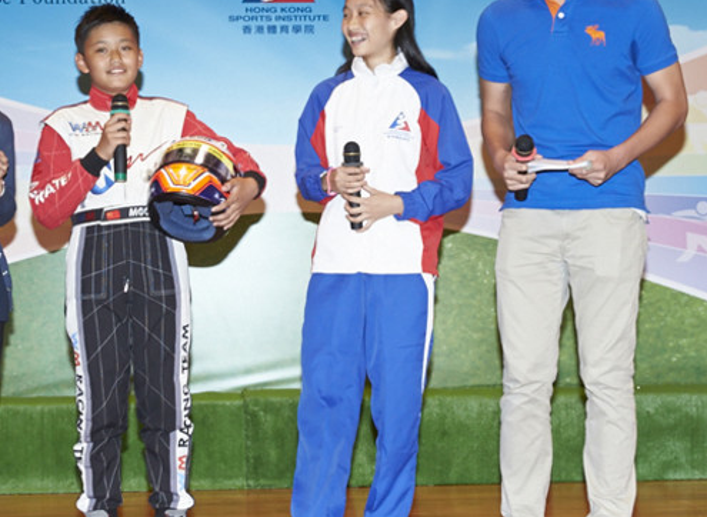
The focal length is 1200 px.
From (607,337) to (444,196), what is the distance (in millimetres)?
516

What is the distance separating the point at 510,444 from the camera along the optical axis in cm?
296

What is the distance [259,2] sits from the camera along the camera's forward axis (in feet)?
14.7

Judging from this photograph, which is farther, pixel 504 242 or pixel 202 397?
pixel 202 397

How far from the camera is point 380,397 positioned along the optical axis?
9.79 ft

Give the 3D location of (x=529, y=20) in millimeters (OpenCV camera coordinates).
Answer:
(433, -587, 2966)

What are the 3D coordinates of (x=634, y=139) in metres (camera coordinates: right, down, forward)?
(0.66, -0.28, 2.85)

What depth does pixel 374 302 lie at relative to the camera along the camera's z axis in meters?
2.97

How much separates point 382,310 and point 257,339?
165 centimetres

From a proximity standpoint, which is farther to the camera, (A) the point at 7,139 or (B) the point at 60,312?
(B) the point at 60,312

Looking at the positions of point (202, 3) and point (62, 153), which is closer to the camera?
point (62, 153)

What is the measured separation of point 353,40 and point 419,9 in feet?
5.13

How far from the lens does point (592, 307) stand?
2.92 metres

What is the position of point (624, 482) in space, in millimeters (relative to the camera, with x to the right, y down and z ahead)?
(638, 526, 2911)

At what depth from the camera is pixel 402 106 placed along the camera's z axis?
3.04 m

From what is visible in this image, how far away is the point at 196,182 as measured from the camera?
2.82 meters

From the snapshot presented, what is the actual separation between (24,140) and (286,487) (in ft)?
5.25

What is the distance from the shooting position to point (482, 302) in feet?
15.2

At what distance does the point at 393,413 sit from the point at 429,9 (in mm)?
2081

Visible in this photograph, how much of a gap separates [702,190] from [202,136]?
2323 millimetres

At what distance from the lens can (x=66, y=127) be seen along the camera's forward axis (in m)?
3.05
